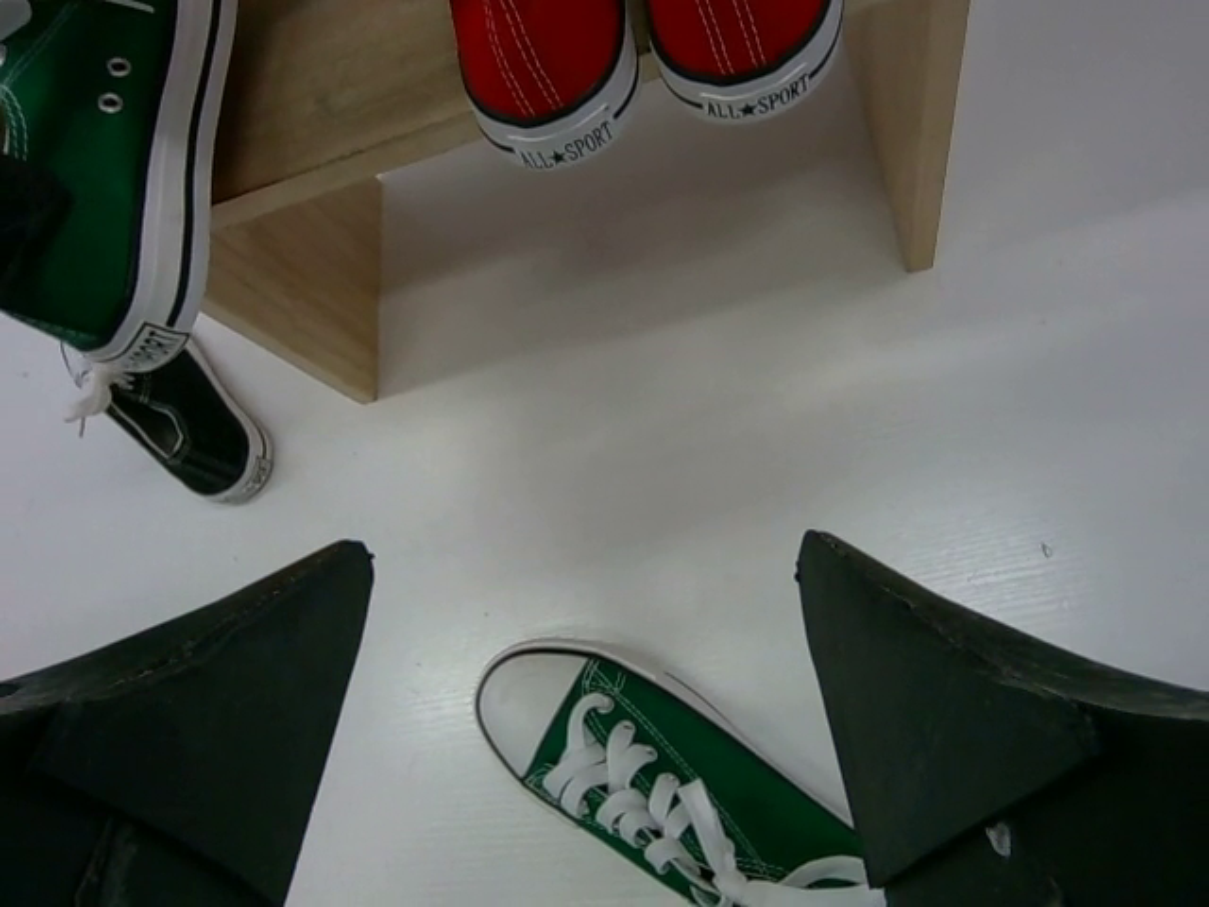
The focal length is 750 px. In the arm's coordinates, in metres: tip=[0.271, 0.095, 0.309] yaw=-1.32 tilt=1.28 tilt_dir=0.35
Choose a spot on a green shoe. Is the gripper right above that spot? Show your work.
Green shoe: at (110, 84)
Where the gripper would land: (782, 681)
Error right in the image: about -0.186 m
Error up in the image: about 0.196 m
Image right, in the arm's axes = (cos(yaw), sin(yaw)) = (cos(-1.32), sin(-1.32)) = (0.248, -0.969)
Image up, in the arm's axes = (-sin(yaw), cos(yaw)) = (0.969, 0.248)
Move = error right * image right + error up * image up = -0.186 * (0.248, -0.969) + 0.196 * (0.969, 0.248) = (0.144, 0.229) m
Target = tip + move = (0.271, 0.095) + (0.144, 0.229) = (0.415, 0.324) m
Distance to move = sqrt(0.144^2 + 0.229^2) = 0.271 m
Lined up (within 0.02 m)? 0.271 >= 0.02, so no
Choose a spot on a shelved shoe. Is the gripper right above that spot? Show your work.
Shelved shoe: at (741, 61)
Where the gripper would land: (782, 681)
Error right in the image: about 0.038 m (measured in the arm's xy plane; from this camera angle, the point appears left of the landing spot)
Error up in the image: about 0.162 m
Image right, in the arm's axes = (cos(yaw), sin(yaw)) = (cos(-1.32), sin(-1.32)) = (0.248, -0.969)
Image up, in the arm's axes = (-sin(yaw), cos(yaw)) = (0.969, 0.248)
Move = error right * image right + error up * image up = 0.038 * (0.248, -0.969) + 0.162 * (0.969, 0.248) = (0.166, 0.003) m
Target = tip + move = (0.271, 0.095) + (0.166, 0.003) = (0.437, 0.098) m
Distance to move = sqrt(0.166^2 + 0.003^2) = 0.166 m
Lined up (within 0.02 m)? 0.166 >= 0.02, so no
